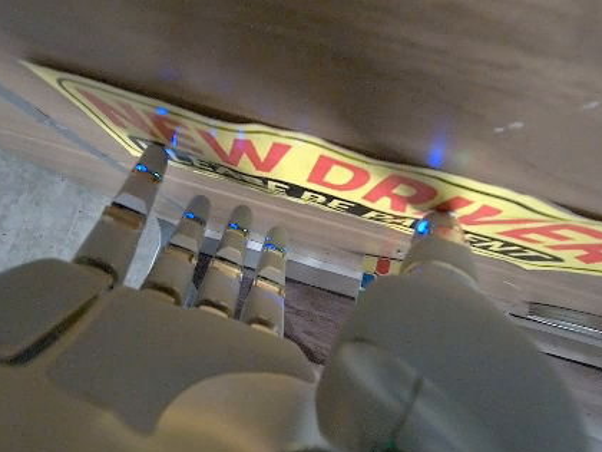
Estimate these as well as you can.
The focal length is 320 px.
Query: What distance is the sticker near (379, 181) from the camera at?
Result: 138 millimeters
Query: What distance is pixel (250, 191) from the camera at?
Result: 208 millimeters
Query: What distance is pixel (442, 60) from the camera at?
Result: 68 millimeters
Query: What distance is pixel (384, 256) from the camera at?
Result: 345 millimeters
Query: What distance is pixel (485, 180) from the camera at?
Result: 114 millimeters
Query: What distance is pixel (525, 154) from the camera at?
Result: 95 millimeters
